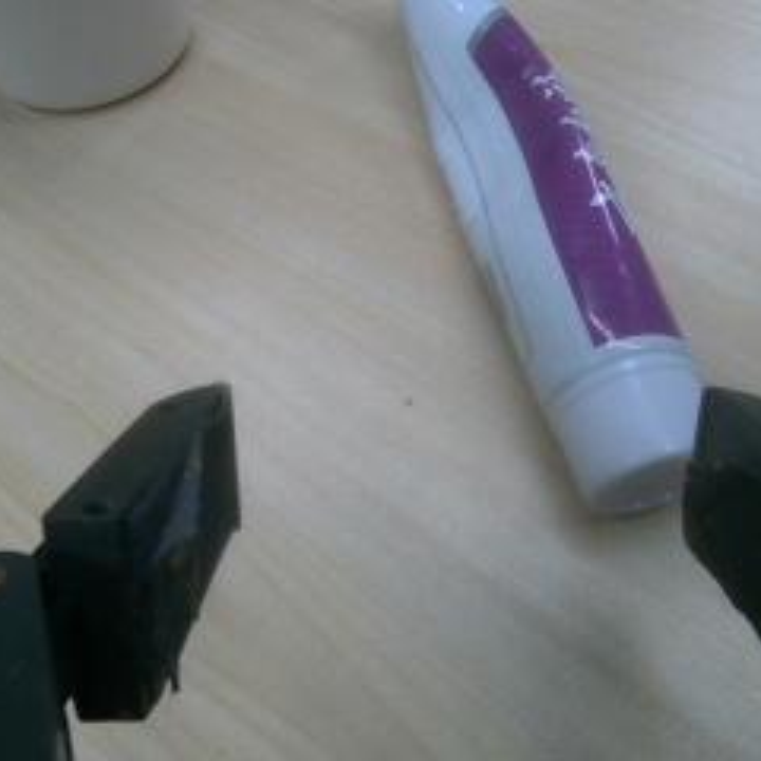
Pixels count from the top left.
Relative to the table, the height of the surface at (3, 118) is zero centimetres.
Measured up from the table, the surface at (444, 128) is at two centimetres.
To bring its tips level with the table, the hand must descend three centimetres.
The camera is thirteen centimetres above the table.
